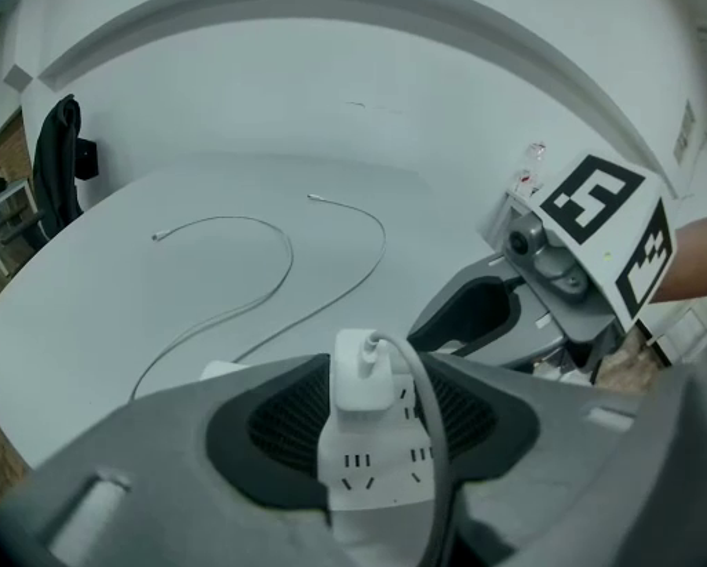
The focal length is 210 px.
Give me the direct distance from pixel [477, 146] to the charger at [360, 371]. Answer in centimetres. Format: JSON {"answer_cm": 113.0}
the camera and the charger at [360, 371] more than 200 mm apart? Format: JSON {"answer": false}
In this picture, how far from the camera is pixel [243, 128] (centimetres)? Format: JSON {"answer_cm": 74.8}
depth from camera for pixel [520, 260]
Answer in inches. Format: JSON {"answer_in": 4.7}
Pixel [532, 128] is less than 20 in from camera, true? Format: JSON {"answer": false}
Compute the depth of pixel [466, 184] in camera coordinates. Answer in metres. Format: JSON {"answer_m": 0.906}
